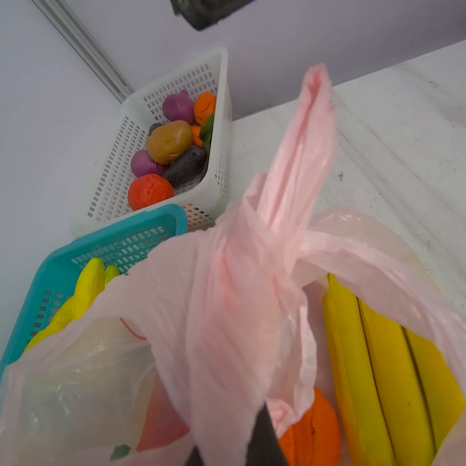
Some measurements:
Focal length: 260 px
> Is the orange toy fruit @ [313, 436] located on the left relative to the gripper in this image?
No.
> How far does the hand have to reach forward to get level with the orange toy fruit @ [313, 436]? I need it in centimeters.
3.4 centimeters.
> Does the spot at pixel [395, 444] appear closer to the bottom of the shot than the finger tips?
Yes.
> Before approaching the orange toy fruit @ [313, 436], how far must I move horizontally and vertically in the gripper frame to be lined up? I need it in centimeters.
Right: 4.9 centimeters, down: 10.0 centimeters.
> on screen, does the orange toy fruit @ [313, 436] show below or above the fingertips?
Below.
